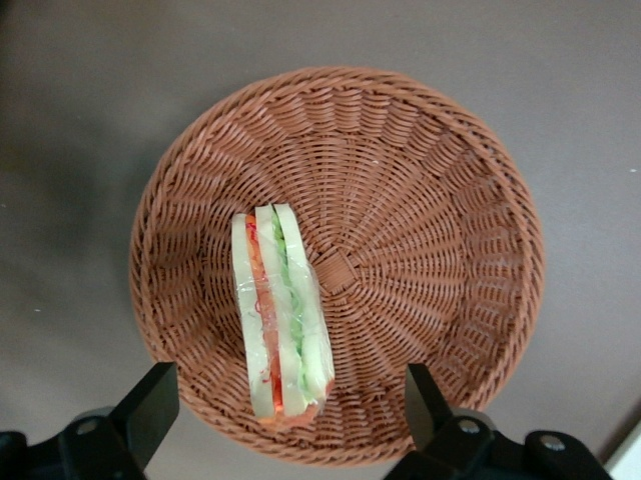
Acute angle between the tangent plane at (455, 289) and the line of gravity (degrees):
88
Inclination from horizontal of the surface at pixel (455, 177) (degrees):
61
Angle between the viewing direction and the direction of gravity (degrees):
9
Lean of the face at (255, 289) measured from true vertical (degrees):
48
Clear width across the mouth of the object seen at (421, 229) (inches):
10.8
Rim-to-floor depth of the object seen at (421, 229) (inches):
1.7
